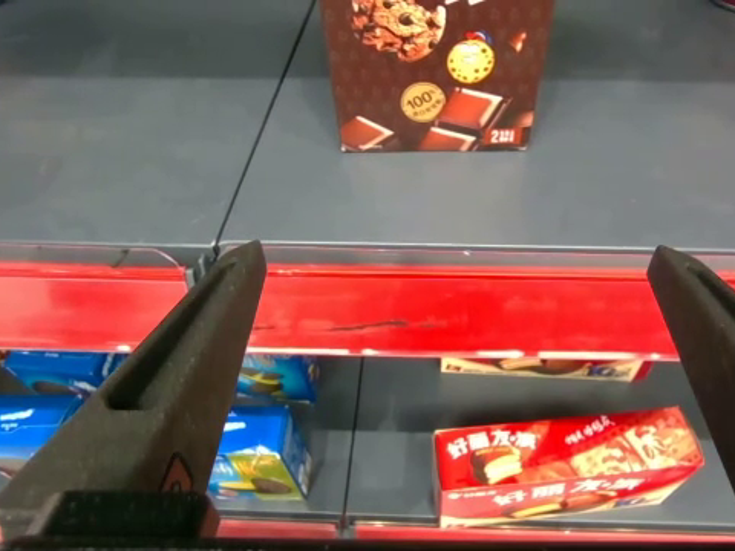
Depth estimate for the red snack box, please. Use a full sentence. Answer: From the lens, the red snack box is about 18.4 inches away.
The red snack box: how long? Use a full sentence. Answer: Taking its longest dimension, the red snack box measures about 9.8 inches.
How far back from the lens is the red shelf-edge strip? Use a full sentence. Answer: Along the camera's viewing axis, the red shelf-edge strip is 8.6 inches out.
